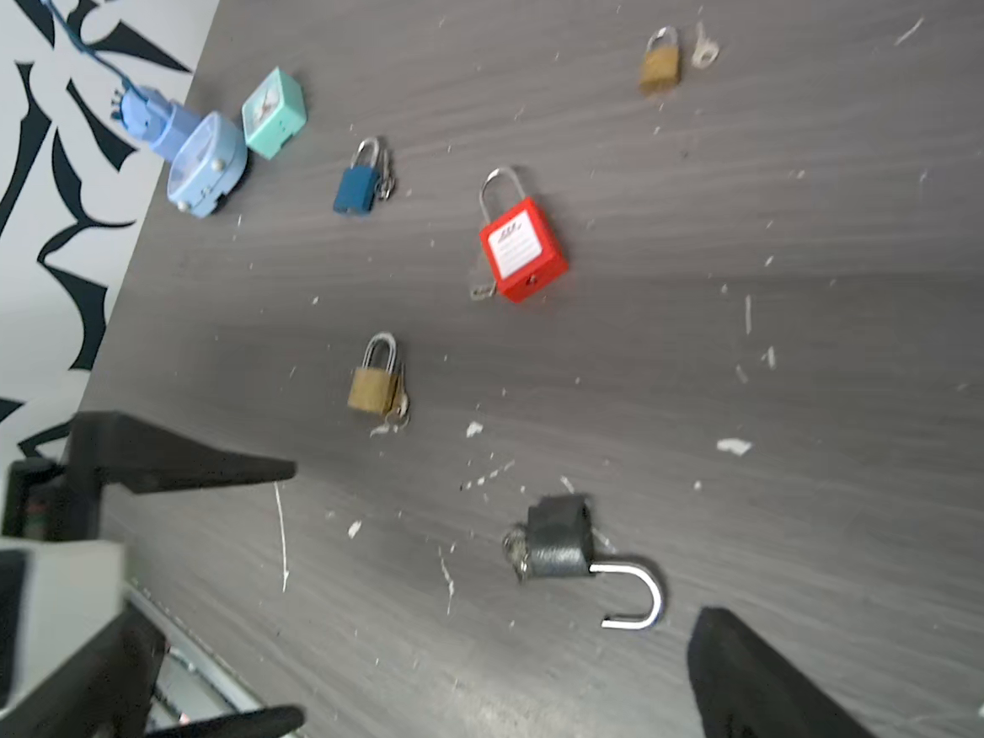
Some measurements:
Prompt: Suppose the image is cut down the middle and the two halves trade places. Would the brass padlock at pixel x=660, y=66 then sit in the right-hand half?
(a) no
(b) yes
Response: (a)

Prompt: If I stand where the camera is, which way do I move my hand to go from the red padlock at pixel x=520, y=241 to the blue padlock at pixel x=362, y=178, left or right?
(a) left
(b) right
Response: (a)

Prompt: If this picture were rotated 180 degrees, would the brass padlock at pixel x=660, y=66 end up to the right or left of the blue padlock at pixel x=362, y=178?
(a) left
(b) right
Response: (a)

